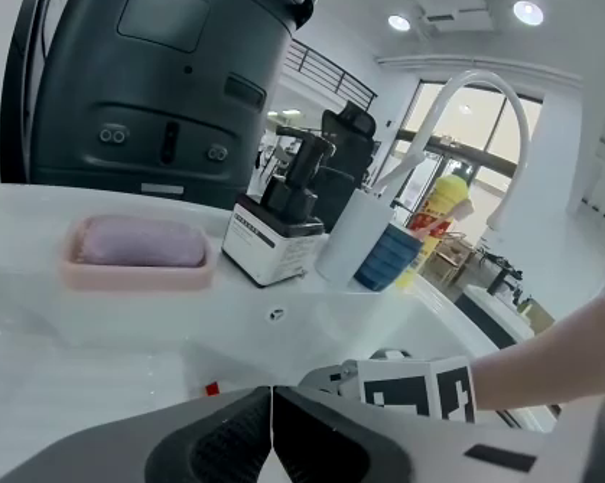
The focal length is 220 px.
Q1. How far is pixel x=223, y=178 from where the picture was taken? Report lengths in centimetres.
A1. About 52.8cm

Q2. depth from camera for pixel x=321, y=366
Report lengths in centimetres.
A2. About 29.8cm

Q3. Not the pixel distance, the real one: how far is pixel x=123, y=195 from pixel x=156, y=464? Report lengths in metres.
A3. About 0.239m

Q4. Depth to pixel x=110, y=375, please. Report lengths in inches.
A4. About 4.0in

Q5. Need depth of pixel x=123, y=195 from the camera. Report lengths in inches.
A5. About 7.2in

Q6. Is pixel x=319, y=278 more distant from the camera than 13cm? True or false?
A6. True

